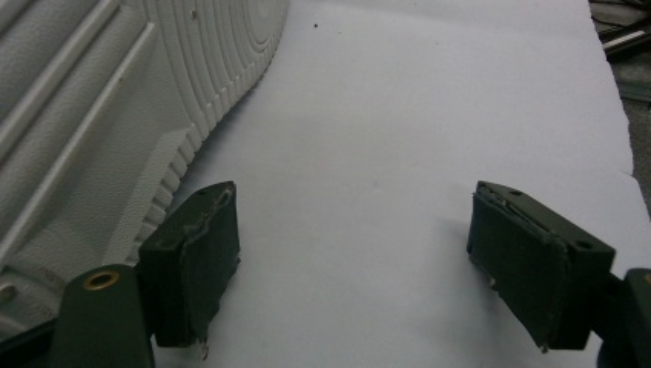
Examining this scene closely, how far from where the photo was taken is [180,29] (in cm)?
8.6

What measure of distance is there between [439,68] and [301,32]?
0.231ft

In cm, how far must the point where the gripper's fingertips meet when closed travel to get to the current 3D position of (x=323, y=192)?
1.1

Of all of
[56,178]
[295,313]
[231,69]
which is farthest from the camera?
[231,69]

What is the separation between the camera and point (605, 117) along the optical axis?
0.135 metres

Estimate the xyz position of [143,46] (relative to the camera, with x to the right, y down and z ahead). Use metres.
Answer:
(-0.041, -0.031, 0.074)

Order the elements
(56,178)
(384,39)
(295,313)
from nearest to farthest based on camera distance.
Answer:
(56,178)
(295,313)
(384,39)

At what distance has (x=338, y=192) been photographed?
118 millimetres

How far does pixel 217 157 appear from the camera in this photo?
127 millimetres

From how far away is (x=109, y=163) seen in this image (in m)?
0.074

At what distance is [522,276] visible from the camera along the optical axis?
70mm

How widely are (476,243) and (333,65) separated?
0.340 feet

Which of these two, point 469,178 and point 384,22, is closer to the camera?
point 469,178

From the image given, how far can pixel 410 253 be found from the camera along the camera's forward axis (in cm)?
10.5

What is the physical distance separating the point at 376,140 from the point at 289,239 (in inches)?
2.06

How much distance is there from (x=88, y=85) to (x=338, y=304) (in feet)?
0.265

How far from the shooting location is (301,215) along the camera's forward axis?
11.3 cm

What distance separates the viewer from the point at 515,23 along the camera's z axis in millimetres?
170

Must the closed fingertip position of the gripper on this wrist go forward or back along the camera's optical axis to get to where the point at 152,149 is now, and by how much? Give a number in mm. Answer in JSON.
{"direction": "back", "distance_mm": 25}

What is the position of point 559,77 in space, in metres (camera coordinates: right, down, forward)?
(0.105, -0.048, 0.148)

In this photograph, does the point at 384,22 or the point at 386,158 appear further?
the point at 384,22

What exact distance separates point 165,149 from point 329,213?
2.13 inches

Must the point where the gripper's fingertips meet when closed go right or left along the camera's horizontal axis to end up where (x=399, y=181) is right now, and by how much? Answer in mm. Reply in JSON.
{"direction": "right", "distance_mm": 18}

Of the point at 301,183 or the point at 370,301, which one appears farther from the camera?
the point at 301,183

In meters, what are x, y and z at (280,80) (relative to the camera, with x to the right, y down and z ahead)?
(-0.020, -0.046, 0.150)

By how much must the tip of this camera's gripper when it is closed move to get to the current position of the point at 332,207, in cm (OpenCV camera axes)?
(-0.6, 0.2, 0.2)
